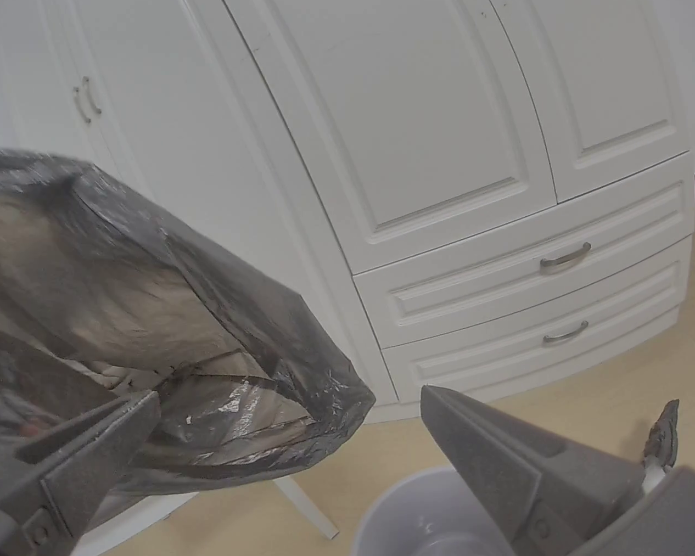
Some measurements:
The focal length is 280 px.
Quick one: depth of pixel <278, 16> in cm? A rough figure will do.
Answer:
~34 centimetres
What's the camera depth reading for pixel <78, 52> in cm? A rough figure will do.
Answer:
~34 centimetres
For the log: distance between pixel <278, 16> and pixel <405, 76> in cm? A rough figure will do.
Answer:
~23 centimetres
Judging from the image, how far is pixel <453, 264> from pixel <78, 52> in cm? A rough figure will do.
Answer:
~96 centimetres
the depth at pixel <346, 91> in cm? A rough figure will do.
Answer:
~40 centimetres
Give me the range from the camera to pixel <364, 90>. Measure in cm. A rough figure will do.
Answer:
~40 centimetres
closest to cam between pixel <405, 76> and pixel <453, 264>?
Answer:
pixel <405, 76>
